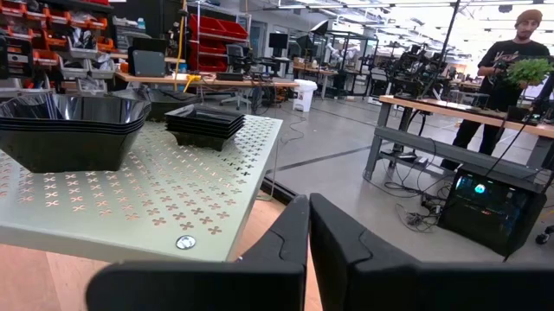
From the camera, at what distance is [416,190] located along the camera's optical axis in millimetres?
2709

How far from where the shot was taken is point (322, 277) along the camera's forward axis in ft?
0.271

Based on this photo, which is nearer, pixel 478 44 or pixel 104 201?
pixel 104 201

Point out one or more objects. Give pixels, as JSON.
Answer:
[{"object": "person", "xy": [511, 60]}]

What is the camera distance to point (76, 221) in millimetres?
147

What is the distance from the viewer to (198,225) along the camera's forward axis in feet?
0.513

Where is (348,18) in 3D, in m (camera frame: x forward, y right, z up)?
(4.663, 1.187, 2.323)

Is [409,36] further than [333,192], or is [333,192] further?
[409,36]

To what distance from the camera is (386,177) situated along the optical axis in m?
2.940

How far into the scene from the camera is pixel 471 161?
2044mm

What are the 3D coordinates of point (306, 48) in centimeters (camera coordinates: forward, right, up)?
(465.8, 49.0, 180.8)

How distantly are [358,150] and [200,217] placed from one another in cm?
355.8

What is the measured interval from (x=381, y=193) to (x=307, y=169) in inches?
28.51

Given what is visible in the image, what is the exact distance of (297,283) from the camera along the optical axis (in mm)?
35

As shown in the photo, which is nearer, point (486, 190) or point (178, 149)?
point (178, 149)

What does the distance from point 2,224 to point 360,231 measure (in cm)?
17.6

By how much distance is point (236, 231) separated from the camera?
15.7 centimetres

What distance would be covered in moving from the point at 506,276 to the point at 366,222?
7.152 feet
